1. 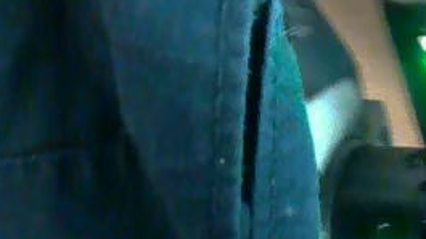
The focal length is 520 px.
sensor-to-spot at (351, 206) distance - 18.0 cm
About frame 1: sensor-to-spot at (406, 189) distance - 16.6 cm
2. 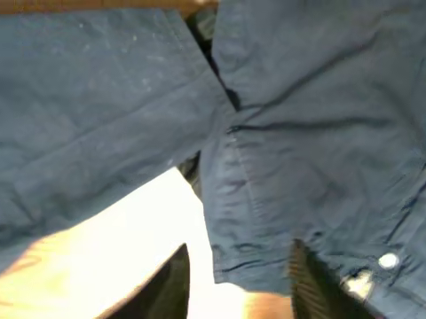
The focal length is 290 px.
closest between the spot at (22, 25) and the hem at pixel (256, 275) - the spot at (22, 25)
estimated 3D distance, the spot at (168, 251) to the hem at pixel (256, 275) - 11.7 cm
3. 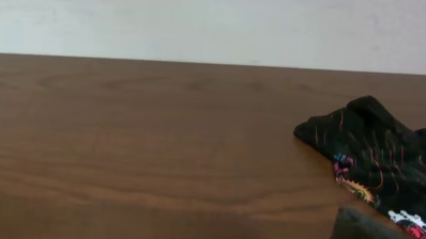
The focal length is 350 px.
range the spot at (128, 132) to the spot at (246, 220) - 17.9 cm
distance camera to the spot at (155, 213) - 32.0 cm
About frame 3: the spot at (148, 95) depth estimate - 50.6 cm
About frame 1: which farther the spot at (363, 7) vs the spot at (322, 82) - the spot at (363, 7)
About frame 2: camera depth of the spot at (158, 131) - 32.9 cm
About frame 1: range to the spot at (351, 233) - 17.9 cm
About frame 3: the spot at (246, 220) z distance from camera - 32.7 cm
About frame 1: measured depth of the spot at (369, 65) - 37.4 cm
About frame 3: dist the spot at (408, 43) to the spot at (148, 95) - 43.1 cm
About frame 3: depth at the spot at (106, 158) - 37.6 cm
